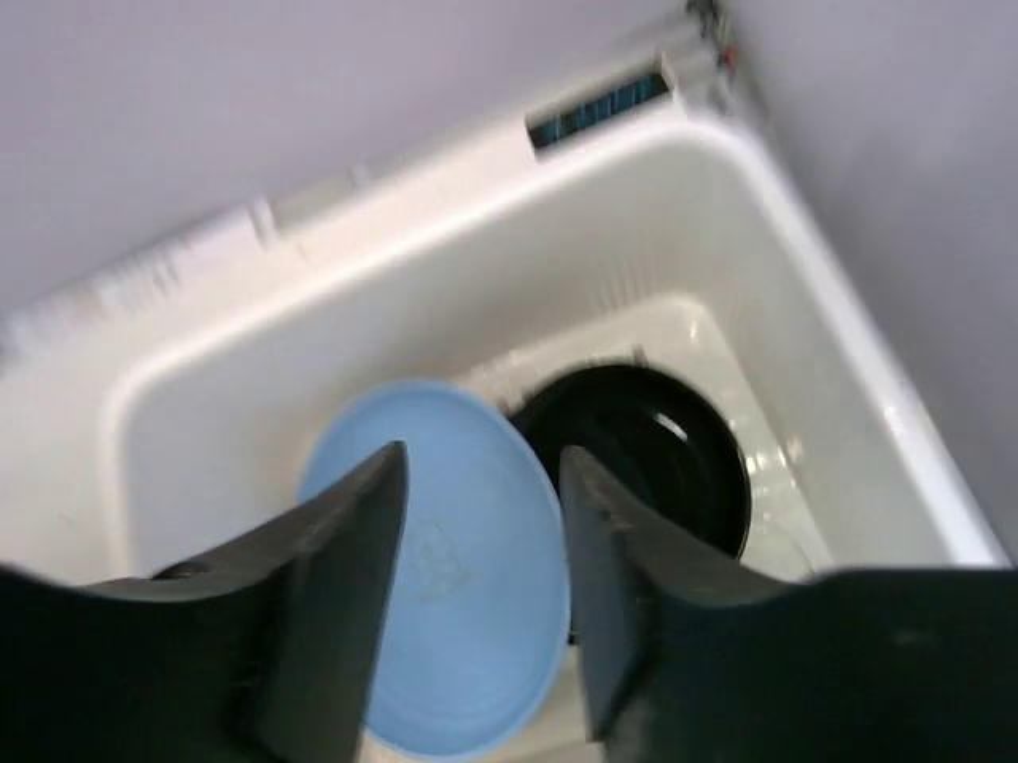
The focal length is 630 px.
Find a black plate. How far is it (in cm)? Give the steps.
Pixel: (651, 463)
Edge pixels: (531, 398), (749, 485)
Apparent size = √((749 - 531)² + (485 - 398)²) = 235 px
Real size ≈ 12.4 cm
Depth = focal length × real size / apparent size = 630 × 12.4 / 235 = 33.2 cm
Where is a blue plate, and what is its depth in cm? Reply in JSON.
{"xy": [462, 555], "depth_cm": 34.6}
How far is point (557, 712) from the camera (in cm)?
36.0
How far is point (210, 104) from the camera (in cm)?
44.9
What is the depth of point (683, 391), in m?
0.33
